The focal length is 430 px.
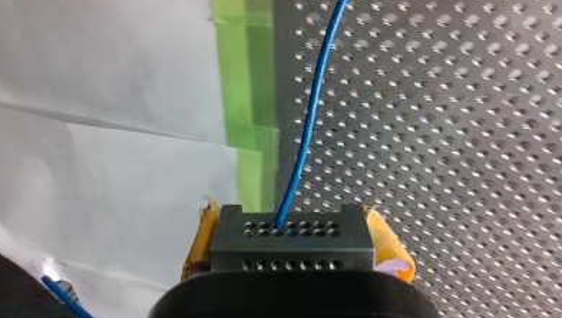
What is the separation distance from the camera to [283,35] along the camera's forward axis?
359 millimetres

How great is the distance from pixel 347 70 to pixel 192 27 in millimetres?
138

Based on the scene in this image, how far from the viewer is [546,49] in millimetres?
322

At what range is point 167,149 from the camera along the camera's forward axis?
0.448 m

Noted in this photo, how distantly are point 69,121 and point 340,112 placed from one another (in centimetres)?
28.8

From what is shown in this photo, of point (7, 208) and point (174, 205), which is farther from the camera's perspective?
point (7, 208)

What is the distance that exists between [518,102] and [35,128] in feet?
1.569

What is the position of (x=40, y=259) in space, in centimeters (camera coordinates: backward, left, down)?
(-61.9, 34.2, 14.4)

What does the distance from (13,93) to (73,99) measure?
0.239 ft

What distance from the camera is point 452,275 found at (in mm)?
444

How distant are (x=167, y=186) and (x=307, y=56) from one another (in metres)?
0.220

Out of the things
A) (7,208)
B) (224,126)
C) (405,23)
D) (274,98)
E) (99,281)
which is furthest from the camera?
(99,281)

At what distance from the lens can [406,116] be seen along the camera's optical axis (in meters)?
0.372

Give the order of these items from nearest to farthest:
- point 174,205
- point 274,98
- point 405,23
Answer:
point 405,23
point 274,98
point 174,205

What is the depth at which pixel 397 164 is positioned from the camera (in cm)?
39.4

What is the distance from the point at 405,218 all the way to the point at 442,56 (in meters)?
0.161

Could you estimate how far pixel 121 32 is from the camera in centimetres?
39.3

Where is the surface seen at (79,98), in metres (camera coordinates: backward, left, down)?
(-0.444, 0.205, -0.062)

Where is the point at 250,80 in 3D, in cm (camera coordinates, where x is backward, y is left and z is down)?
(-38.6, 2.7, -7.0)

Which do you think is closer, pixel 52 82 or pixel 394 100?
pixel 394 100

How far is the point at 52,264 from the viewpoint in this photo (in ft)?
2.037

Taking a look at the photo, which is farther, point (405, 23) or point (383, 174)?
point (383, 174)

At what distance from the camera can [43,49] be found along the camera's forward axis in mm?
425
